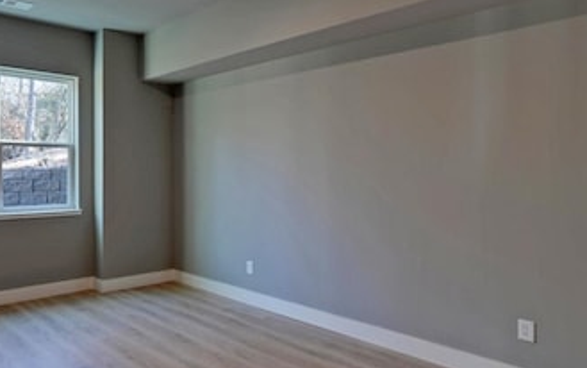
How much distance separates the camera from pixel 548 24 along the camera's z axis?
332 cm

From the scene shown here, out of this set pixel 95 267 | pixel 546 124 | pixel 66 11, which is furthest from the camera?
pixel 95 267

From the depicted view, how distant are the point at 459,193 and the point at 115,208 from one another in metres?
3.33

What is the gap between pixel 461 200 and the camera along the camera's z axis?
3.71 m

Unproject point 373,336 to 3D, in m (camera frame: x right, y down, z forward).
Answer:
(0.55, 1.12, 4.12)

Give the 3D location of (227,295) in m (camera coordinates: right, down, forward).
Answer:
(-0.69, 1.11, 5.25)

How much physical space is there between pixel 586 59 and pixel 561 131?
1.30 feet

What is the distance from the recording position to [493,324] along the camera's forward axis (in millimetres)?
3565

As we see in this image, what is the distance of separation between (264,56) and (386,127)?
4.03 ft

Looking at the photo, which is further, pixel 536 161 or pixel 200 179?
pixel 200 179

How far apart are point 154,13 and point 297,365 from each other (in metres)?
3.26

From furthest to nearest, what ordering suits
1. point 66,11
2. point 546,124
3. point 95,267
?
point 95,267, point 66,11, point 546,124

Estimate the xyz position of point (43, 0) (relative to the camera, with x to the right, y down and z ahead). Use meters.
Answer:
(-2.14, -1.58, 4.16)

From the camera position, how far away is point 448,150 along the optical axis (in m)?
3.76

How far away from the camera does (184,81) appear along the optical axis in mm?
5642

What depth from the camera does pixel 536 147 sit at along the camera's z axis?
3.40 metres

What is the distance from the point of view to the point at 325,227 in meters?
4.43

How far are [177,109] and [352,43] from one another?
237 cm

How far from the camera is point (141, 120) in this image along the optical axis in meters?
5.54

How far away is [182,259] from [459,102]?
133 inches

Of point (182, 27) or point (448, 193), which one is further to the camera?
point (182, 27)

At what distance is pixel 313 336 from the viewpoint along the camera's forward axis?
4.21m

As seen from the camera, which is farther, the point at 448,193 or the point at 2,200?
the point at 2,200
